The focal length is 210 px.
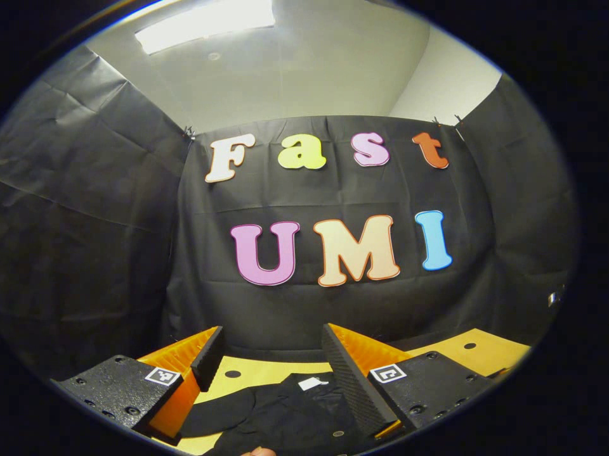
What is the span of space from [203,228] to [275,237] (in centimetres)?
36.4

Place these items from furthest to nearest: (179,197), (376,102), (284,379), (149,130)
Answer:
(376,102), (179,197), (149,130), (284,379)

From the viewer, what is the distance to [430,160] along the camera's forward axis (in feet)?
2.694

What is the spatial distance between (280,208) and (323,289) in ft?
1.355

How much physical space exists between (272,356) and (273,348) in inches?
2.09

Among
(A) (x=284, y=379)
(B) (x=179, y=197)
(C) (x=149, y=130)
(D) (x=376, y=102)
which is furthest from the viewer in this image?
(D) (x=376, y=102)

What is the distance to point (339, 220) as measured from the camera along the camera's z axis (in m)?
0.794

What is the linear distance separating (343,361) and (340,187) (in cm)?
80.4

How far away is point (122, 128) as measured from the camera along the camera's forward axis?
439 mm

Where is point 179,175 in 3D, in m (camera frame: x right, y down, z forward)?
(-0.684, -0.345, 0.930)

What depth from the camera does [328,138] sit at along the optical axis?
0.915 metres

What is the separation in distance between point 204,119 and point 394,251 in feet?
8.621

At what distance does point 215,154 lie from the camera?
98.6cm

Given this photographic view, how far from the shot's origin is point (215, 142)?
3.321 feet

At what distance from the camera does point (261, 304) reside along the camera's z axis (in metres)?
0.758

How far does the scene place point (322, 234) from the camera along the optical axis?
78.8 centimetres

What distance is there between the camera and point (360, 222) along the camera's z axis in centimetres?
78.1

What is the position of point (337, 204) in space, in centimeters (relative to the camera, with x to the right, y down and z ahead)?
(13.6, -11.0, 81.3)

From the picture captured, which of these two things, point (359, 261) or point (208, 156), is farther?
point (208, 156)

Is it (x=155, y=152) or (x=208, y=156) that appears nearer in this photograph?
(x=155, y=152)

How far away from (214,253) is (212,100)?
6.944 ft

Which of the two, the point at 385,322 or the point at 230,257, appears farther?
the point at 230,257

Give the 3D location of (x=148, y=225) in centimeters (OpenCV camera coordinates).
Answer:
(-65.2, -1.3, 65.9)
